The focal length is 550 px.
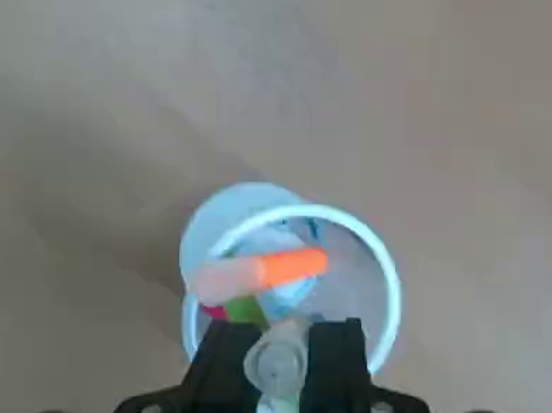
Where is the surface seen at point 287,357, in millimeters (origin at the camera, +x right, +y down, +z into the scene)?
(3, 34, 124)

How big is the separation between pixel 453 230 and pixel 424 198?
3.1 cm

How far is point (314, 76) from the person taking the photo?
300mm

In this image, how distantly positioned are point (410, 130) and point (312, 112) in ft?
0.20

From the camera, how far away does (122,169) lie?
286 millimetres

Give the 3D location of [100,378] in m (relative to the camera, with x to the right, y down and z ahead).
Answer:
(-0.093, 0.092, 0.304)

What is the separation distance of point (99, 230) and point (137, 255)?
0.02 metres

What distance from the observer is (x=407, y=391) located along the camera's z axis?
35.3cm

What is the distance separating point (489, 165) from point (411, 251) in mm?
75

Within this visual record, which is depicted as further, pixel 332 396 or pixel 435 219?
pixel 435 219

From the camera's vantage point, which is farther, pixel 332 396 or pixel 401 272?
pixel 401 272

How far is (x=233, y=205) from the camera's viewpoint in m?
0.29

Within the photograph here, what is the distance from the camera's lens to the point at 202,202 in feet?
0.98

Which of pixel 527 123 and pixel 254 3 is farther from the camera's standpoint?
pixel 527 123

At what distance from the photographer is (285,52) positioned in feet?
0.96

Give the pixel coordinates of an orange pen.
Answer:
(267, 271)

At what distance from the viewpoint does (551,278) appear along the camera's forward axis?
0.36 metres

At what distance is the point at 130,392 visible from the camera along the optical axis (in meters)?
0.31
